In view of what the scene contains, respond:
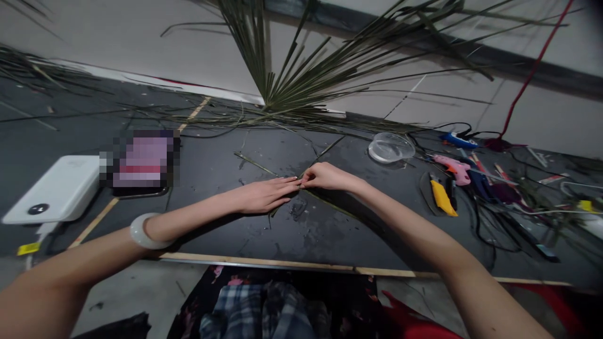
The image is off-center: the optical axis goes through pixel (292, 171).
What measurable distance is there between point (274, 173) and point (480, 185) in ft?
2.003

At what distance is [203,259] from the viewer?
23.5 centimetres

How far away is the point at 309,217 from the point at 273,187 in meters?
0.107

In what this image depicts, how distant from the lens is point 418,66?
1.298 ft

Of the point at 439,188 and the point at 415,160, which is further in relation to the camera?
the point at 415,160

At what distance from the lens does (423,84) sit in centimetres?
43.2

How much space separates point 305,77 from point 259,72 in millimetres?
119

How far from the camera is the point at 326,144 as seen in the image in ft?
1.399

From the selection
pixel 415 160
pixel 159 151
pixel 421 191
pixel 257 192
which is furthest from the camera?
pixel 415 160

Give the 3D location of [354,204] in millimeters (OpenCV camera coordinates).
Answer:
(136, 97, 329)

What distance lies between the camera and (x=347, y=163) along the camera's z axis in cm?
40.3

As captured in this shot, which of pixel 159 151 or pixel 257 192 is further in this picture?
pixel 159 151

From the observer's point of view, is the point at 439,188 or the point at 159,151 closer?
the point at 159,151

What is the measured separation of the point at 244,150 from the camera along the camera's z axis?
37.0cm

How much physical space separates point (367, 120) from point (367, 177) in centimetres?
30.3

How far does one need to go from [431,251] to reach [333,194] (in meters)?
0.181

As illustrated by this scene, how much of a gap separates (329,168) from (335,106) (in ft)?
1.318

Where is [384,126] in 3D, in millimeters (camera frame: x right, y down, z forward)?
(320, -206, 519)

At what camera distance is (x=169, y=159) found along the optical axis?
333 millimetres

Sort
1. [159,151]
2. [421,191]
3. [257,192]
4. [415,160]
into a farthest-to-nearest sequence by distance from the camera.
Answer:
1. [415,160]
2. [421,191]
3. [159,151]
4. [257,192]

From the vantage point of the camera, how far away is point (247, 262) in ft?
0.793

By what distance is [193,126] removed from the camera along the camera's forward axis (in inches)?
15.52

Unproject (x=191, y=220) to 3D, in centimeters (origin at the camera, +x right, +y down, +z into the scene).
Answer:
(-14.8, 9.6, 21.9)
